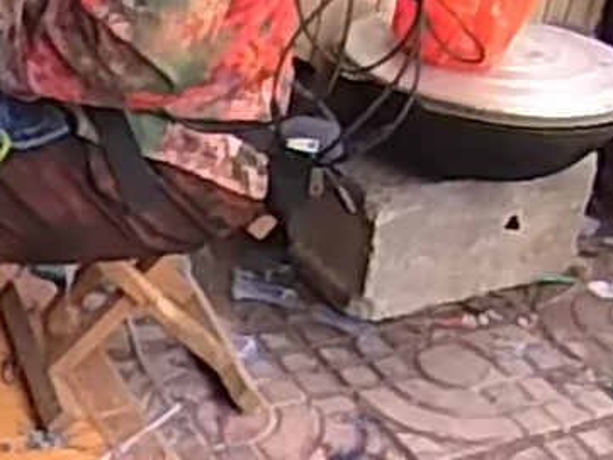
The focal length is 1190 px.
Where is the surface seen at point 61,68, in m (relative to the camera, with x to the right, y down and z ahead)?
(-0.207, -0.136, 0.986)

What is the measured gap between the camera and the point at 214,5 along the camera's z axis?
0.984 metres

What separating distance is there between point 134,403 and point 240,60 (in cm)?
45.8

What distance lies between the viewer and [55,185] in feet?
3.606

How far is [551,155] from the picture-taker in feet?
4.830

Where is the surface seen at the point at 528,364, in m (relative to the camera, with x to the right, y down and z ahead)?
(0.278, 0.167, 1.533)

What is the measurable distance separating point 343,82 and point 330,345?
359 millimetres

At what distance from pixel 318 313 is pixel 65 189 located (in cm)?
56.0

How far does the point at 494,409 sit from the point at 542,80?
1.307ft

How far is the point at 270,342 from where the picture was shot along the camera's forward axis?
152.2 cm

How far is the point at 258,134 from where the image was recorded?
113.9 centimetres

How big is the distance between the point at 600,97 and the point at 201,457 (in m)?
0.625

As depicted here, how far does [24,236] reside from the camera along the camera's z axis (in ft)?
3.672

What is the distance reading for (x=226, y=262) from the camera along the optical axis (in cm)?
167.4

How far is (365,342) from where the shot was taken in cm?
154.8

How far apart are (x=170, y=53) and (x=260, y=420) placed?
1.789 ft

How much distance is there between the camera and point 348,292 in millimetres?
1567

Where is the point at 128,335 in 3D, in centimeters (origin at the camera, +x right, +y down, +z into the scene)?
(-22.4, 13.1, 149.0)
